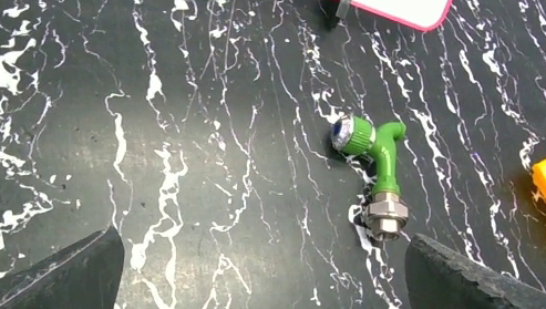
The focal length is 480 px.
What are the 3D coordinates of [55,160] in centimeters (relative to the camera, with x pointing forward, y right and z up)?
(38.5, -17.6, -0.5)

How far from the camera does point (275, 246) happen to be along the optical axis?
0.429 meters

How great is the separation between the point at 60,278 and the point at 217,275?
30.3 cm

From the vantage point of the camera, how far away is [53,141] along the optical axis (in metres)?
0.391

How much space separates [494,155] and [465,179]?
0.229 ft

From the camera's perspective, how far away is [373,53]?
589mm

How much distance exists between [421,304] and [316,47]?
0.455 m

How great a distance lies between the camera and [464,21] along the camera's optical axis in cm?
69.4

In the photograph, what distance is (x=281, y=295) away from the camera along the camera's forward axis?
41.1 centimetres

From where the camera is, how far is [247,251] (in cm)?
41.6

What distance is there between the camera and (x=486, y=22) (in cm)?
71.7

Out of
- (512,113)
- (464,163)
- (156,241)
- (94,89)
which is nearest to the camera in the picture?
(156,241)

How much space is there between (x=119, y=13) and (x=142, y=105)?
0.334 ft

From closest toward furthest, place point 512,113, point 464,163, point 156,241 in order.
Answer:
point 156,241 → point 464,163 → point 512,113

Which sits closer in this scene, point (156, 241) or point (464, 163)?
point (156, 241)

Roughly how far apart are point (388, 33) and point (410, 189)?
0.701 ft

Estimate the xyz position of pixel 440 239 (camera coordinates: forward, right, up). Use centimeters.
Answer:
(50.7, 17.9, -9.1)

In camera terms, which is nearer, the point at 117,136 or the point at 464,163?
the point at 117,136

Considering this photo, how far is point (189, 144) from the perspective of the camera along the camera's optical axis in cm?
43.8

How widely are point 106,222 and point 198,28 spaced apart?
227 millimetres

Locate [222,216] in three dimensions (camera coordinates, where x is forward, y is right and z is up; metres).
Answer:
(0.421, -0.045, -0.055)

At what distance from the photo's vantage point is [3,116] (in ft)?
1.257

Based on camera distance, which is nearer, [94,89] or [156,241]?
[156,241]
